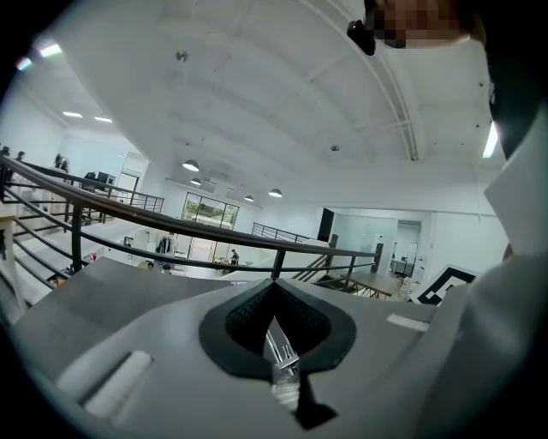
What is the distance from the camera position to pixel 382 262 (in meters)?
3.85

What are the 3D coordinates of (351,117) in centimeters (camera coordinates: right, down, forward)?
(171.3, -220.7, 219.2)

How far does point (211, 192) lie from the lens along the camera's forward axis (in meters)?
6.58

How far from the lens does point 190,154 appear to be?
201.68 inches

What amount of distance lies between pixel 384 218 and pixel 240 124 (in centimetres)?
609.3

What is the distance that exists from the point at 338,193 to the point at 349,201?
542 millimetres

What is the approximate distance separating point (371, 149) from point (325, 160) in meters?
1.55

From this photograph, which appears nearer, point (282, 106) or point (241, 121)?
point (282, 106)

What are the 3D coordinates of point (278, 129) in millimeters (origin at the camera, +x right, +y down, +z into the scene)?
(123, -2487, 3229)

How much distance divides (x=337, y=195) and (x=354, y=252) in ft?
9.20

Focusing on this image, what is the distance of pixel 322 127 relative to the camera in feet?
9.11

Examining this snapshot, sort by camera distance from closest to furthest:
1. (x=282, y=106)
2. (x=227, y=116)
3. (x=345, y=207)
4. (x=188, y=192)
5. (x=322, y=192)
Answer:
(x=282, y=106) < (x=227, y=116) < (x=345, y=207) < (x=322, y=192) < (x=188, y=192)

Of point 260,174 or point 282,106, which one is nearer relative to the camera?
point 282,106

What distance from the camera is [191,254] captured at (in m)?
6.19

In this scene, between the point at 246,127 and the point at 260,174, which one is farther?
the point at 260,174

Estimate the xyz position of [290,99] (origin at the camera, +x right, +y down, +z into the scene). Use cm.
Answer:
(35.5, -254.6, 221.9)

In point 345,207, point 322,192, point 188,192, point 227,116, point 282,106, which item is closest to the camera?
point 282,106

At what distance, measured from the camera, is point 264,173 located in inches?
241.23

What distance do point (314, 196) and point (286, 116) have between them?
303.7 cm

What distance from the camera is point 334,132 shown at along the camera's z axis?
2806 millimetres

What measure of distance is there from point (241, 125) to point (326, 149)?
8.814ft

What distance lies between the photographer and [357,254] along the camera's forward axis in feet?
5.93

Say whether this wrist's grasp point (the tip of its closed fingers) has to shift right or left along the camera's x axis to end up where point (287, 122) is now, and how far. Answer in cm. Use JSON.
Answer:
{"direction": "right", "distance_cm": 32.9}

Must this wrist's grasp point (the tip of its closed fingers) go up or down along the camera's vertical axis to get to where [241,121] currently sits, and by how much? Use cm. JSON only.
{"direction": "up", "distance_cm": 277.5}

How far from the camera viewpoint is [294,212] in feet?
19.31

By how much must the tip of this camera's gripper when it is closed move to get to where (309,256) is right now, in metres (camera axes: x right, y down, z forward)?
(0.960, 1.040, 3.285)

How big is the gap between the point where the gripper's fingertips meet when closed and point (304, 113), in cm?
352.3
